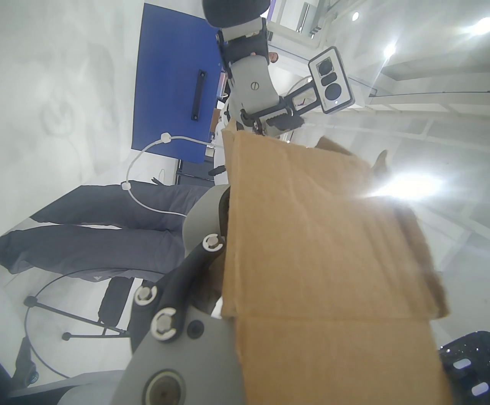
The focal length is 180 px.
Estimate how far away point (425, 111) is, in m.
4.110
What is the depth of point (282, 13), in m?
5.149
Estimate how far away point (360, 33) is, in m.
4.491
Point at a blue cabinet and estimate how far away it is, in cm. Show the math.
Position in the image: (169, 76)
Opposite edges: (172, 135), (184, 13)
Span in pixels = sqrt((184 - 172)**2 + (135 - 13)**2) = 123 px
Actual span ~ 32.9 cm
Distance = focal length * actual span / span in pixels = 180 * 32.9 / 123 = 48.1 cm
